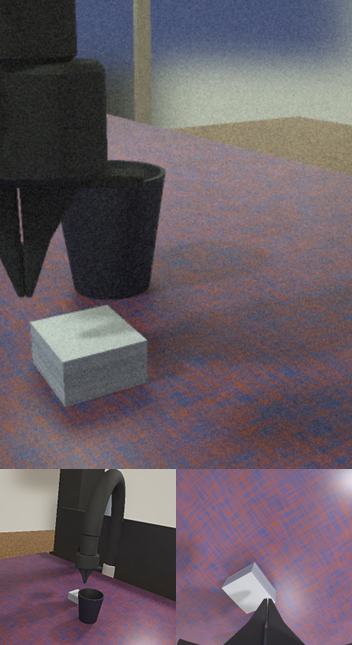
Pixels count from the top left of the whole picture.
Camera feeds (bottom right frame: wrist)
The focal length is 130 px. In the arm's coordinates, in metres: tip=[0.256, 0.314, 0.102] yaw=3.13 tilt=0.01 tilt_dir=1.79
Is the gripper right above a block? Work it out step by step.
Block: pixel (249, 588)
Where the gripper would land: (270, 571)
Gap right in the image ~ -0.025 m
Gap up in the image ~ -0.008 m
Image right, in the arm's axes = (cos(yaw), sin(yaw)) = (cos(3.13), sin(3.13)) = (-1.000, 0.012)
Image up, in the arm's axes = (-sin(yaw), cos(yaw)) = (-0.012, -1.000)
Move = gap right * image right + gap up * image up = -0.025 * (-1.000, 0.012) + (-0.008) * (-0.012, -1.000) = (0.025, 0.008) m
Goal = tip + move = (0.256, 0.314) + (0.025, 0.008) = (0.281, 0.322) m
Length of the move = sqrt(0.025**2 + 0.008**2) = 0.026 m
Lined up (within 0.02 m)? 0.026 >= 0.02, so no
